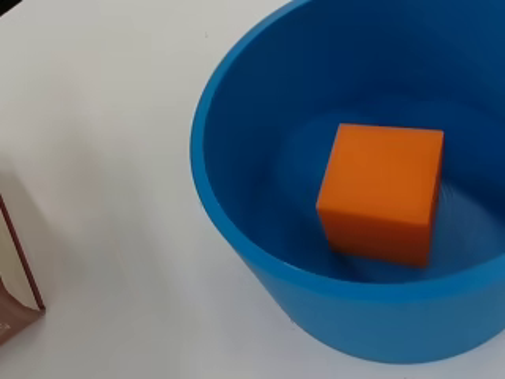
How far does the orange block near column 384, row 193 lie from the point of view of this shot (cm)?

23.0 cm

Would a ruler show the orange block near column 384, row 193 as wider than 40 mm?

yep

